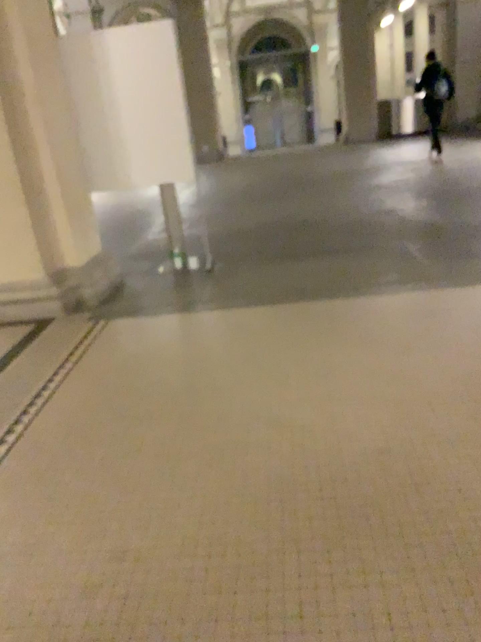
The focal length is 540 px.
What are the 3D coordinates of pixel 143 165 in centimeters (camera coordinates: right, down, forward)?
(-81, -124, 451)

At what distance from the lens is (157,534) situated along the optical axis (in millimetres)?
1691

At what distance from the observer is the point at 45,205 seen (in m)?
3.88

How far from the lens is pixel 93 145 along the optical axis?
4.48 metres

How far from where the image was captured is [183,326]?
10.9 feet

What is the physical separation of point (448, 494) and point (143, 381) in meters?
1.52

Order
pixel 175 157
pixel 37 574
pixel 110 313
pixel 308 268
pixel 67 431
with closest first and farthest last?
1. pixel 37 574
2. pixel 67 431
3. pixel 110 313
4. pixel 308 268
5. pixel 175 157

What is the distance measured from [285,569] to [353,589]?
0.63 ft

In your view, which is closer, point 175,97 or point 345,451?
point 345,451

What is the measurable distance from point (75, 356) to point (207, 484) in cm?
149

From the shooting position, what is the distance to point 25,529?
179 centimetres

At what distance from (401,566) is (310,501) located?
359mm

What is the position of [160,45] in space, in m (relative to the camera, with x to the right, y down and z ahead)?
(-0.61, -2.09, 4.19)

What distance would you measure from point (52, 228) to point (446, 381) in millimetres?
2922

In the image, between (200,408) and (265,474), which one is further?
(200,408)

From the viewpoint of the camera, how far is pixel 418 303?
3.23 metres

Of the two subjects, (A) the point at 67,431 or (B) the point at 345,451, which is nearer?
(B) the point at 345,451

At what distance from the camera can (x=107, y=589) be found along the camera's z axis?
1508mm

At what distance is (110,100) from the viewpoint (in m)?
4.37

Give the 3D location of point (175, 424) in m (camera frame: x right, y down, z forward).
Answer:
(-0.27, 0.46, 2.29)

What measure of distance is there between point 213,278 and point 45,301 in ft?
4.13

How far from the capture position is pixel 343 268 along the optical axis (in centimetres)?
410

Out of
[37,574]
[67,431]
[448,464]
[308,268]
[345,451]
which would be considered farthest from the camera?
[308,268]
